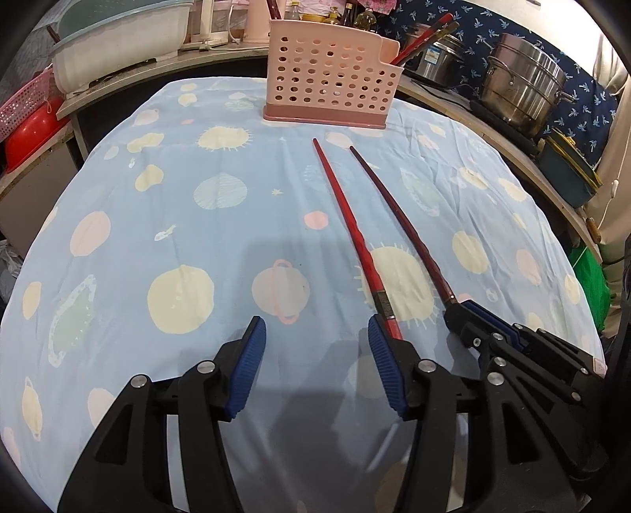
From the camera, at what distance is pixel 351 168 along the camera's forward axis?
0.786 feet

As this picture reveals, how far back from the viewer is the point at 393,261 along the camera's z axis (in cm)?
17.4

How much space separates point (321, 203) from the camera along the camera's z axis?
7.87 inches

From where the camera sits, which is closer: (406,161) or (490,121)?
(406,161)

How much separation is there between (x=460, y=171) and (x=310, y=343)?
0.318 m

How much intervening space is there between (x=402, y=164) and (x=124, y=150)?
1.137 ft

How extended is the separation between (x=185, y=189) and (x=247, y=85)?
0.326 m

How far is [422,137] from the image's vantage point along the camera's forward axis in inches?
13.26

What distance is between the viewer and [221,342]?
0.120 meters

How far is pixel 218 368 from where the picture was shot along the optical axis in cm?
7.4

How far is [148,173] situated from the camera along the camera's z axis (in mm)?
192

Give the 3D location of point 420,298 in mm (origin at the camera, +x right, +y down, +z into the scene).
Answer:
(73, 30, 157)

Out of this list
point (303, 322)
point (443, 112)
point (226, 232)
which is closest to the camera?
point (303, 322)

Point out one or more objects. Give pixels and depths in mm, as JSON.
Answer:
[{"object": "pink holder", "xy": [329, 75], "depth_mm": 250}, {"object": "red chopstick", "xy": [347, 221], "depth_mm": 188}]

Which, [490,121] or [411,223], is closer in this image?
[411,223]

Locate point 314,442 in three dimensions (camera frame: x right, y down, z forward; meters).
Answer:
(-0.001, 0.092, 0.095)

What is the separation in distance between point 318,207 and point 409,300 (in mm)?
102

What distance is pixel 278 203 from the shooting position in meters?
0.193
